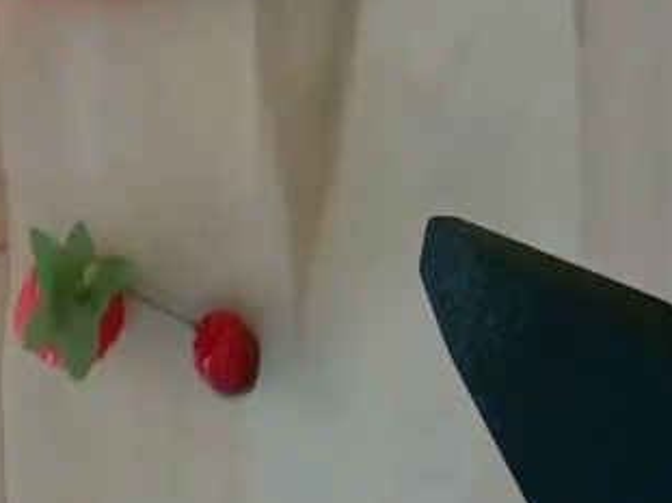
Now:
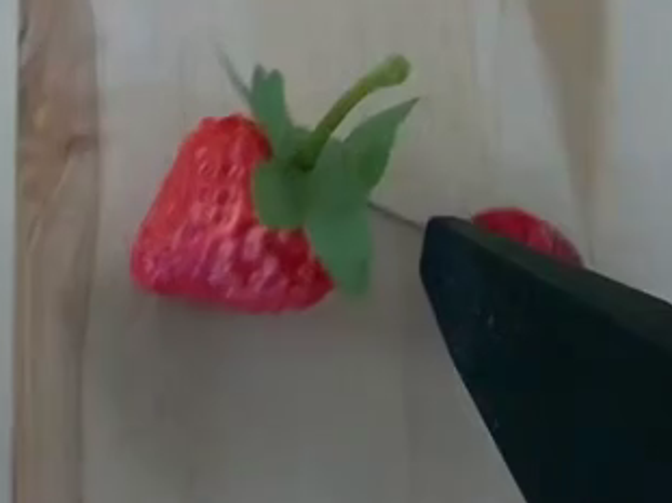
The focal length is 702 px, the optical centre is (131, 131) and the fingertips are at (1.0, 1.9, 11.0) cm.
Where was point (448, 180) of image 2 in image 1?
[211, 277]
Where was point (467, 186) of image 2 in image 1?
[223, 282]
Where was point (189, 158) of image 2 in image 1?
[28, 279]
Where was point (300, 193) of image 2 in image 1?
[64, 320]
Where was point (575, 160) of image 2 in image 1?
[295, 270]
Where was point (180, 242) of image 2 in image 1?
[24, 337]
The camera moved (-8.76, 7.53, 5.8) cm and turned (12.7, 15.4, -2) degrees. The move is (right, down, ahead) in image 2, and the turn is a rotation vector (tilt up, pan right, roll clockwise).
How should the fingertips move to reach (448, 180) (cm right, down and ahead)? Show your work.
Match in image 1: (211, 277)
Lens distortion: small
Without the rotation = (211, 277) rotated by (-12.7, -15.4, 2) degrees = (11, 452)
Shift in x = 11 - 448 = -437 px
Pixels from centre = 11 - 131 = -120 px
Depth = (focal length × move right - pixels from centre × move ahead) / shift = (702 × (-8.76) - (-120) × 5.8) / (-437) = (-6149.52 - (-696)) / (-437) = -5453.52 / (-437) = 12.5 cm
Right of the camera = (x - centre x) × depth / focal length = (448 - 131) × 12.5 / 702 = 5.6 cm
Down from the camera = (y - centre y) × depth / focal length = (180 - 131) × 12.5 / 702 = 0.9 cm
From the fingertips = (right, down, depth) - fingertips = (5.6, 0.9, 12.5) - (1.0, 1.9, 11.0) = (4.6, -1.0, 1.5) cm
Would the fingertips close on that exact spot? no
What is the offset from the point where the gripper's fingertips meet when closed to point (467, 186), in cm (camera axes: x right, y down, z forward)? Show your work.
Match in image 1: (223, 282)
Lens distortion: small
Without the rotation = (223, 282) rotated by (-12.7, -15.4, 2) degrees = (23, 457)
Shift in x = 23 - 467 = -444 px
Pixels from centre = 23 - 131 = -108 px
Depth = (focal length × move right - pixels from centre × move ahead) / shift = (702 × (-8.76) - (-108) × 5.8) / (-444) = (-6149.52 - (-626.4)) / (-444) = -5523.12 / (-444) = 12.4 cm
Right of the camera = (x - centre x) × depth / focal length = (467 - 131) × 12.4 / 702 = 5.9 cm
Down from the camera = (y - centre y) × depth / focal length = (186 - 131) × 12.4 / 702 = 1.0 cm
From the fingertips = (right, down, depth) - fingertips = (5.9, 1.0, 12.4) - (1.0, 1.9, 11.0) = (4.9, -0.9, 1.4) cm
Would the fingertips close on that exact spot? no
